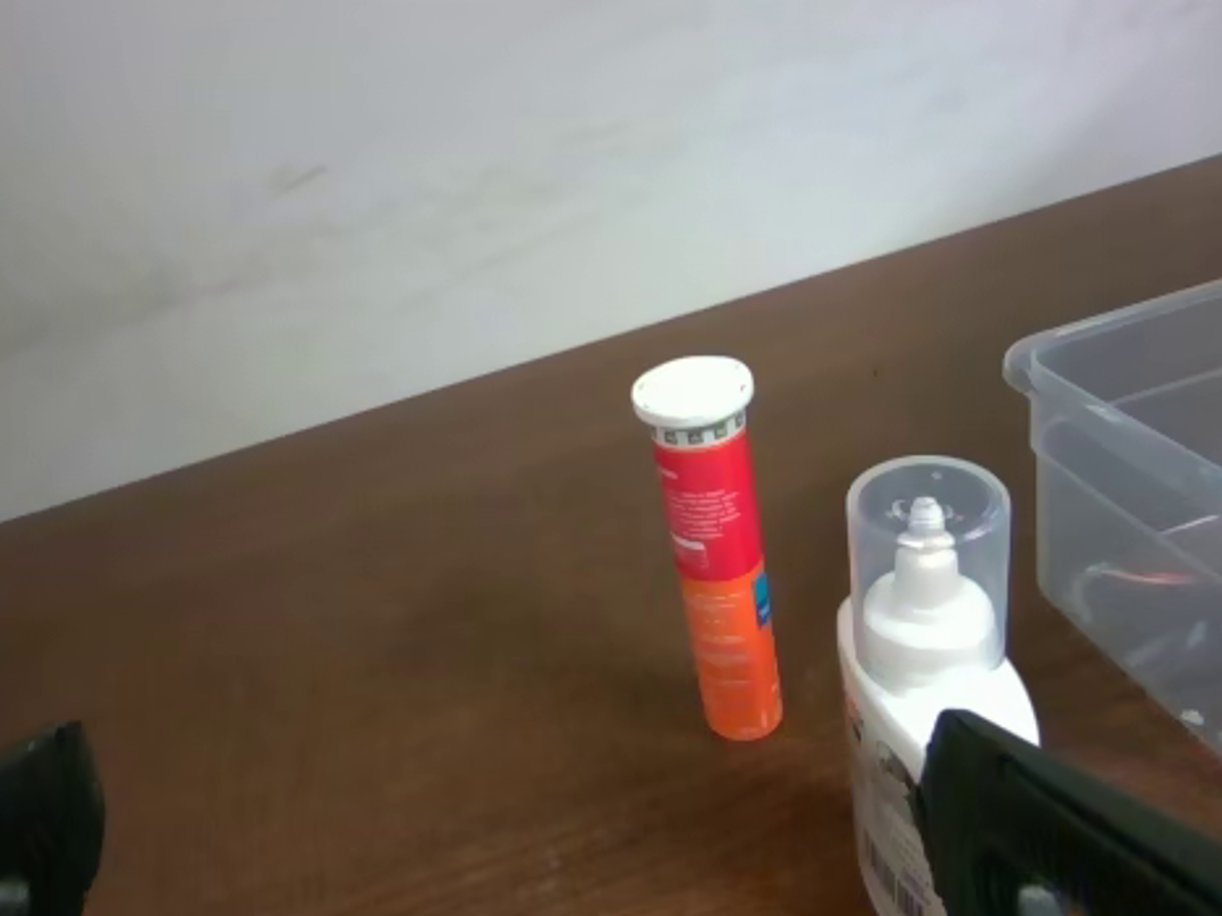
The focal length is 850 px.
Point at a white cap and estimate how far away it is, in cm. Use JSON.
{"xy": [692, 391], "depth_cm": 24.0}
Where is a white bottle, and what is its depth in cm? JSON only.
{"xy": [919, 618], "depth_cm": 17.8}
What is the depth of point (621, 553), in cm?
41.2
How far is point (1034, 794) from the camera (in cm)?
7.5
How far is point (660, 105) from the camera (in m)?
0.57
